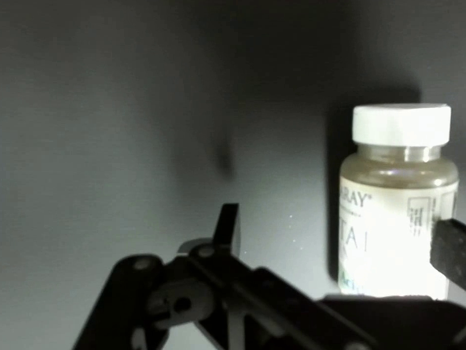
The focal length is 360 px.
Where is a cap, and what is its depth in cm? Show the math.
Position in the image: (390, 124)
Endpoints: (352, 125), (449, 125)
Size in pixels = 449 − 352 = 97 px
Physical size ≈ 4.0 cm
Distance = focal length × physical size ÷ size in pixels = 360 × 4.0 ÷ 97 = 14.8 cm
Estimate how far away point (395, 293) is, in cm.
16.1
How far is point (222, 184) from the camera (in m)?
0.195
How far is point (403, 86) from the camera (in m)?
0.181
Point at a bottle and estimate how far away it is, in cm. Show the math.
Position in the image: (399, 180)
Endpoints: (339, 197), (455, 202)
Size in pixels = √((455 − 339)² + (202 − 197)²) = 116 px
Physical size ≈ 4.9 cm
Distance = focal length × physical size ÷ size in pixels = 360 × 4.9 ÷ 116 = 15.2 cm
